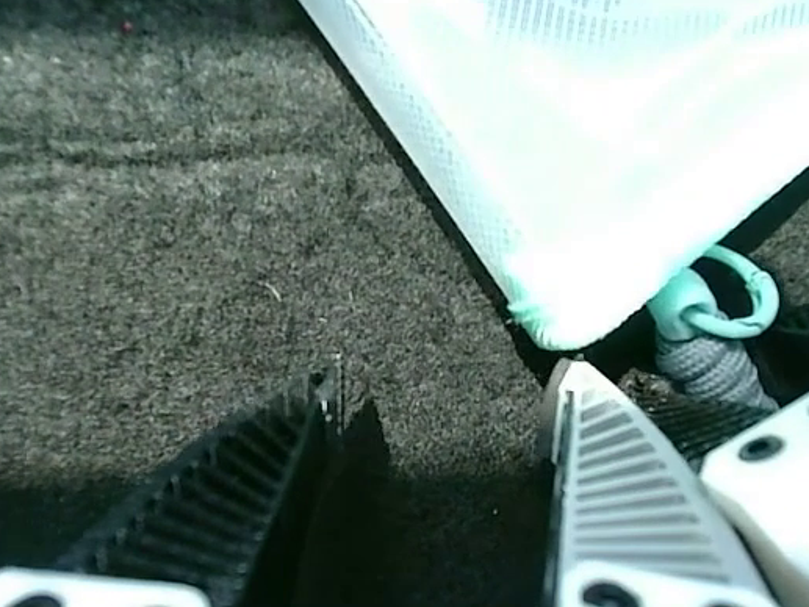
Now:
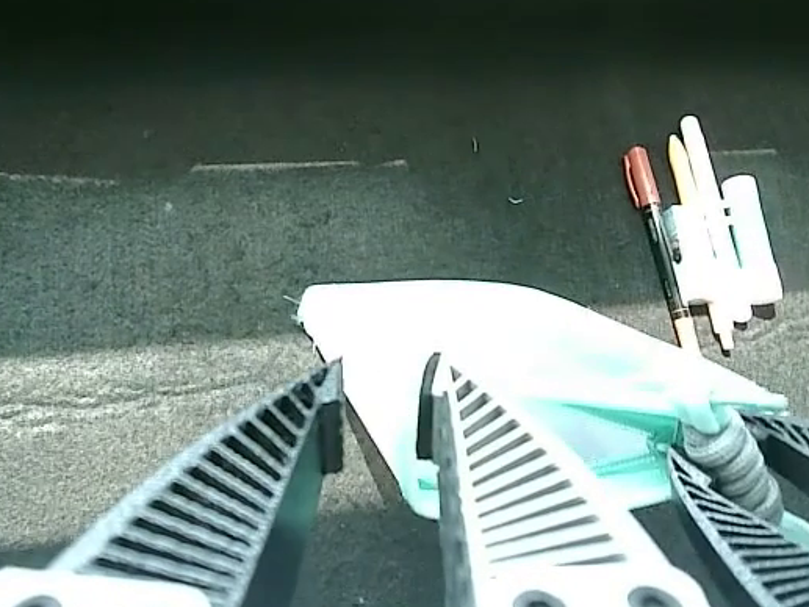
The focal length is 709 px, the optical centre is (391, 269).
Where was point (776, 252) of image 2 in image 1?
out of view
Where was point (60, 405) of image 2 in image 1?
out of view
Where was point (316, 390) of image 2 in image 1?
moved
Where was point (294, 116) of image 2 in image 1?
out of view
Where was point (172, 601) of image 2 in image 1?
on the gripper
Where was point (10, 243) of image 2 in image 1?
out of view
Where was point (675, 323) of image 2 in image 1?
out of view
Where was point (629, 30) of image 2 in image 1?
out of view
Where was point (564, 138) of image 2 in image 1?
out of view
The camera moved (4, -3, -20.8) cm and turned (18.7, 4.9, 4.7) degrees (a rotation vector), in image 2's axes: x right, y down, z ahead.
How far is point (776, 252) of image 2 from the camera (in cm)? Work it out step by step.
Same point in image 1: out of view, so can't triangulate
Depth by eye ≈ 42.8 cm
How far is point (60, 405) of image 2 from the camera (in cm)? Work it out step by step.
Same point in image 1: out of view, so can't triangulate
Depth by eye ≈ 32.2 cm
